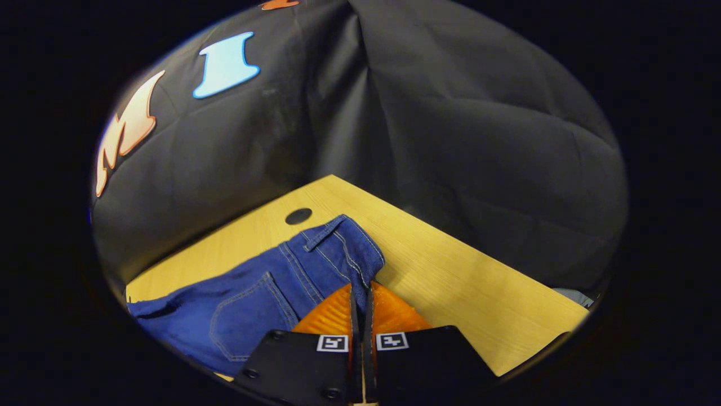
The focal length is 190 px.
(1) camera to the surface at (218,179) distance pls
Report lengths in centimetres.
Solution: Maybe 31.1cm.
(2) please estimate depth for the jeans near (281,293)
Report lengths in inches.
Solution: That's 5.9in.
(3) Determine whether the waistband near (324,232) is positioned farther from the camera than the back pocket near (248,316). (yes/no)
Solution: yes
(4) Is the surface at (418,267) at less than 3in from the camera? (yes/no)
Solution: no
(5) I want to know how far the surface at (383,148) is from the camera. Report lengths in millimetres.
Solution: Estimated at 594mm.
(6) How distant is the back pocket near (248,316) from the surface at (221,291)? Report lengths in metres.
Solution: My estimate is 0.066m.
